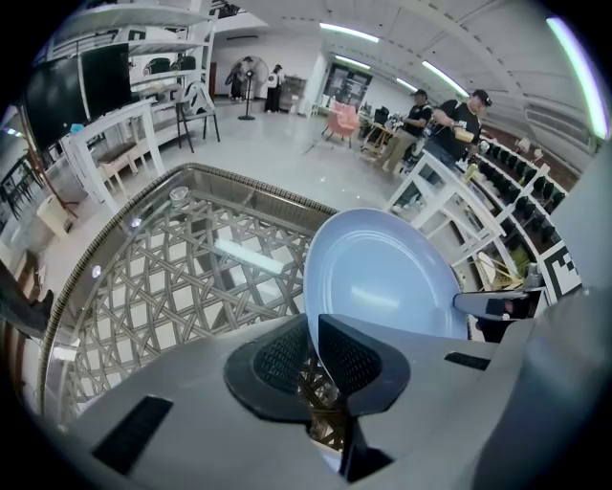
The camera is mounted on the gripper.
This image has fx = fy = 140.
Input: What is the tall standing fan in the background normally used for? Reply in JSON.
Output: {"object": "standing fan", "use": "moving air to cool people or a room"}
Input: How far does the plate near (382,278) lie from the point of view of this shot?
Output: 15.9 centimetres
Input: i need the depth for the spot at (337,159)
Output: 210.4 centimetres
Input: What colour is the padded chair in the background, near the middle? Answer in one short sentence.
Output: The padded chair is pink.
Input: Let me know how far beyond the spot at (323,206) the spot at (421,160) sits along the viewing direction.
Output: 69.4 centimetres
Input: Work out how far the spot at (323,206) is from the plate near (382,278).
Output: 13.6 centimetres
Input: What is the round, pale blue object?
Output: A plate
